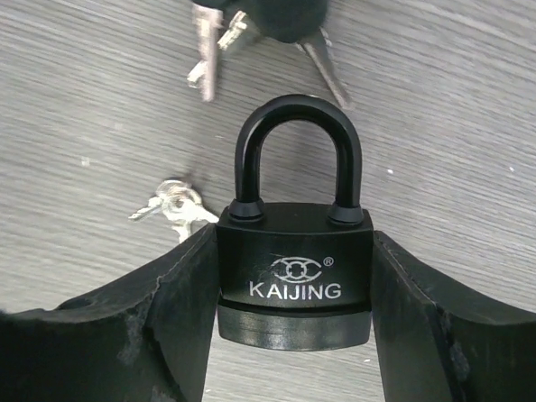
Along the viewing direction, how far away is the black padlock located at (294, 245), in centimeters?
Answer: About 12.3 cm from the camera.
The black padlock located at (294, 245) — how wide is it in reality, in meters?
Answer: 0.051 m
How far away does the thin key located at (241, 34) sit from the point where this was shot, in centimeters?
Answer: It's roughly 15.6 cm from the lens.
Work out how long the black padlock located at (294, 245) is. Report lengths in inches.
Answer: Around 3.3 in, longest side.
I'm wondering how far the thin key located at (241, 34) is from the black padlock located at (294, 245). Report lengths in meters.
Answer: Around 0.089 m.
